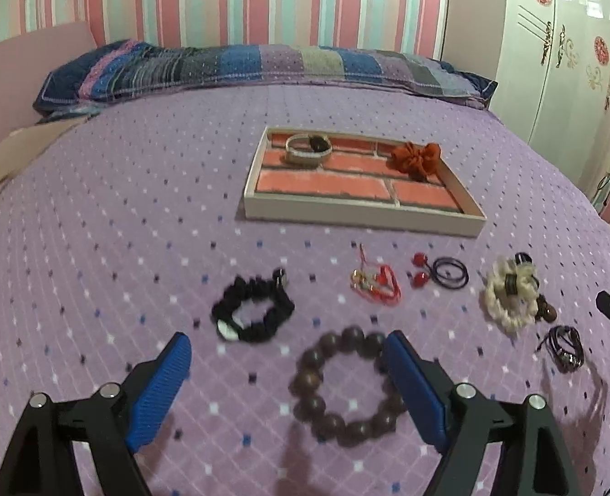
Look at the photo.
Can you tell how far the spot at (507, 205) is from the camera? Use a full sentence. -> By my estimate, the spot at (507, 205) is 442 millimeters from the camera.
Please report the distance between the lens and the spot at (326, 281). Tell me briefly. -> The depth at the spot at (326, 281) is 280 millimeters.
Can you tell how far the spot at (276, 111) is from the camera? Use a full sentence. -> The distance between the lens and the spot at (276, 111) is 672 millimeters.
Where along the depth axis is the spot at (221, 42), counting from the camera? Use a full sentence. -> The camera sees the spot at (221, 42) at a depth of 1304 millimeters.
Which is further off, the spot at (371, 331) or the spot at (301, 247)? Use a full sentence. -> Comparing how far the spot at (371, 331) and the spot at (301, 247) are from the camera, the farther is the spot at (301, 247).
How far back from the lens is the spot at (424, 308)? Use a full sentence. -> The camera is separated from the spot at (424, 308) by 260 millimeters.
Estimate the true distance between the spot at (507, 205) and the spot at (326, 281). Use a full sentence. -> A string stretched from the spot at (507, 205) to the spot at (326, 281) would measure 426 millimeters.
